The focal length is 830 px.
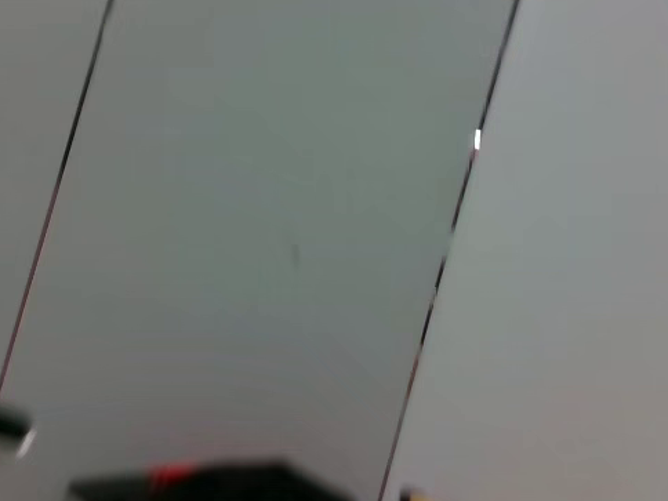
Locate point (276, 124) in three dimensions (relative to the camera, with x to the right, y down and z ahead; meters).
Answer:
(-0.057, -0.126, 0.829)

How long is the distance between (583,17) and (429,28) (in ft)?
0.51

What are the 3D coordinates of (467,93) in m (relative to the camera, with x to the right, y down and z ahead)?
(0.144, -0.170, 0.902)

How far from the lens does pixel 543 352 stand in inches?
30.90

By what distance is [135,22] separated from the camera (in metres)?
0.77

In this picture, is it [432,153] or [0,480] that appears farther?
[432,153]

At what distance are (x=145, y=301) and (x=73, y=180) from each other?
0.13 metres

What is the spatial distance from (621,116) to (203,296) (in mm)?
423

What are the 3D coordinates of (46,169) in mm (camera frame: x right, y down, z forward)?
(-261, -74, 754)

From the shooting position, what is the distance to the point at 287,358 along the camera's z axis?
0.85 metres

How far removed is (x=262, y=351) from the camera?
84.1cm

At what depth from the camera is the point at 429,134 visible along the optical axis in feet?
2.92

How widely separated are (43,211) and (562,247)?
478 millimetres

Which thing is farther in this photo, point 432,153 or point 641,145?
point 432,153

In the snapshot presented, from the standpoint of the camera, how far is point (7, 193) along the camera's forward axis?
74.4cm

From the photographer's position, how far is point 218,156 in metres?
0.81

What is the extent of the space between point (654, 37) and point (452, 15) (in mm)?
220

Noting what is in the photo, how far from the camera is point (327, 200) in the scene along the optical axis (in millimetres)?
855

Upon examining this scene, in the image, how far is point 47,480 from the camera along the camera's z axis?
2.551ft

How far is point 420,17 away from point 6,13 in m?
0.41

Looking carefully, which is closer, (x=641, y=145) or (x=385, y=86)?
(x=641, y=145)
